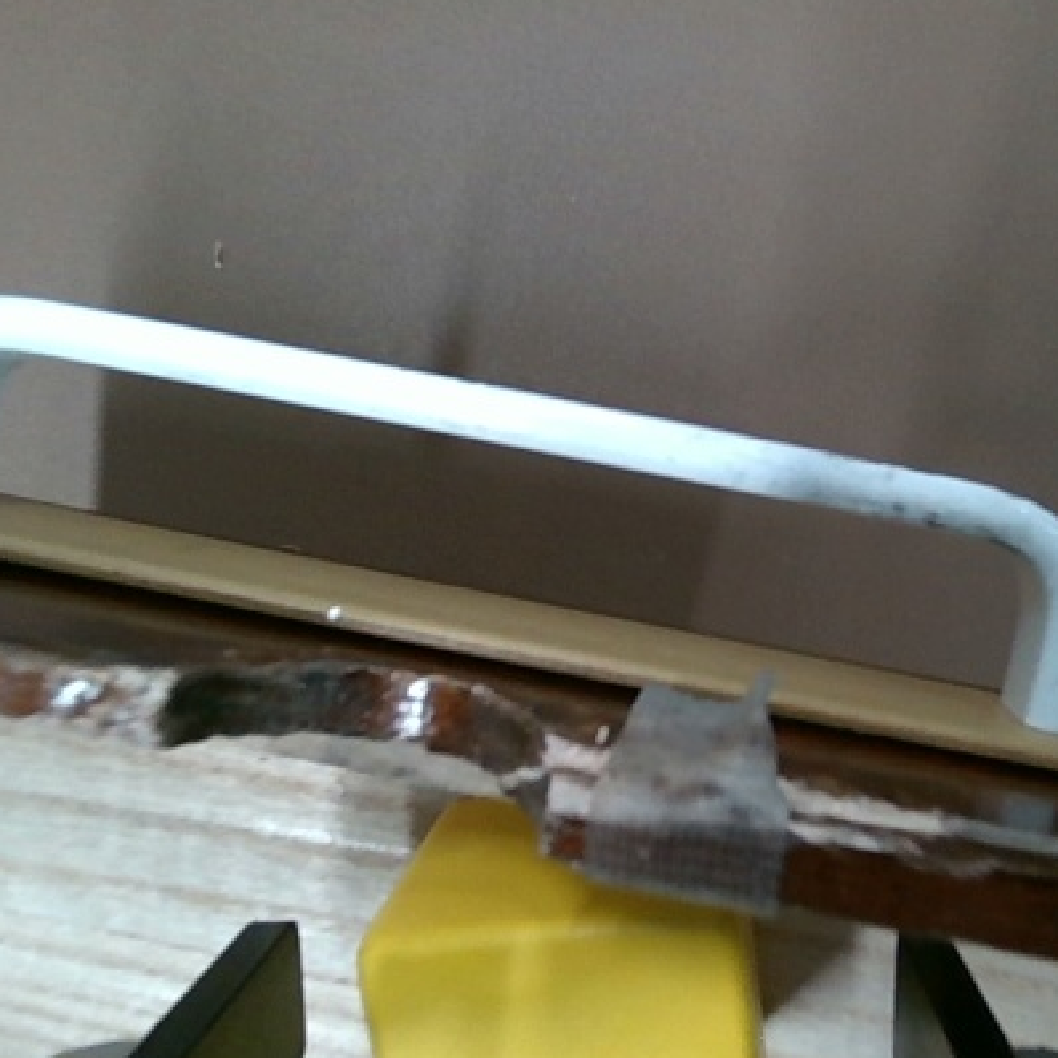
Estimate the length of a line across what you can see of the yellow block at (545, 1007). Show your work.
Actual span ≈ 5.1 cm
Opposite edges: (365, 1007), (758, 1007)
Span in pixels = 758 − 365 = 393 px
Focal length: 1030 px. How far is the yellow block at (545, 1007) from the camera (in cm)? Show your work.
Distance = focal length × actual span ÷ span in pixels = 1030 × 5.1 ÷ 393 = 13.4 cm
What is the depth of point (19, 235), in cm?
28.1
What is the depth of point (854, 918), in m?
0.11
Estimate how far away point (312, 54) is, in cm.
26.7
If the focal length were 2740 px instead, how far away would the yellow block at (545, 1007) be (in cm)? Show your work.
Distance = focal length × actual span ÷ span in pixels = 2740 × 5.1 ÷ 393 = 35.6 cm
